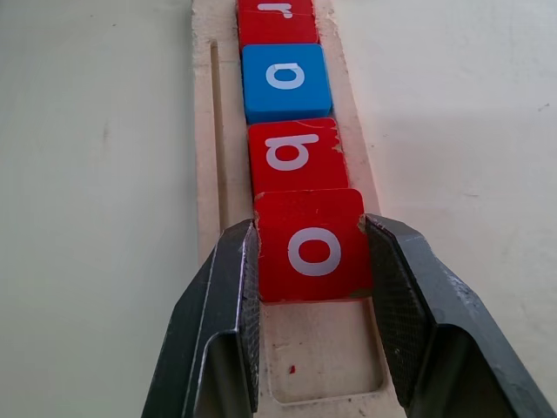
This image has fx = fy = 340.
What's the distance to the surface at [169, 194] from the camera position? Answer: About 11.9 cm.
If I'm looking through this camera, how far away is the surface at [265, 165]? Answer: About 11.2 cm.
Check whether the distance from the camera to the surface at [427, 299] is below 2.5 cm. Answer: No.
